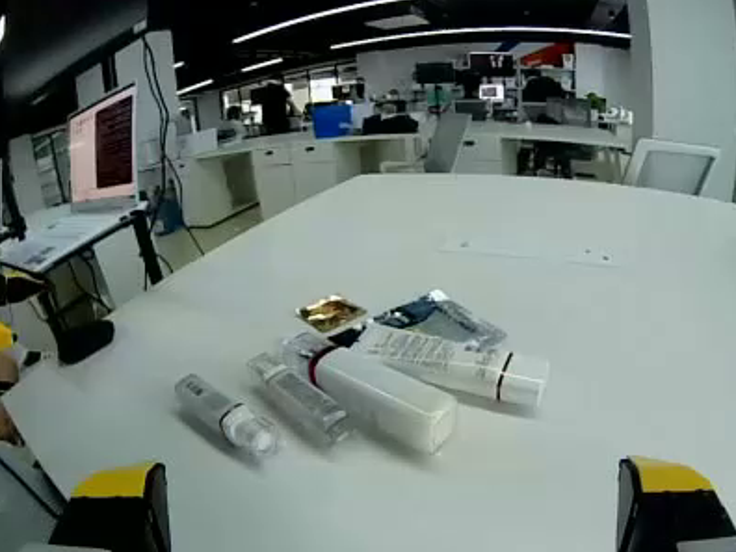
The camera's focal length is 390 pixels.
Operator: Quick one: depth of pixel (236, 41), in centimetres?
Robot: 502.3
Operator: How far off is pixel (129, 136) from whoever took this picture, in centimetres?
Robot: 61.4
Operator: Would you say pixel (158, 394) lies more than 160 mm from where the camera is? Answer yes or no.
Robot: Yes.
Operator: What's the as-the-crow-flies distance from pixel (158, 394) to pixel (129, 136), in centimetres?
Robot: 51.9
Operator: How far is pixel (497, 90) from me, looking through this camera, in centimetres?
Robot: 449.0
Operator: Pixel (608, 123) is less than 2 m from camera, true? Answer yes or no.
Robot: No.
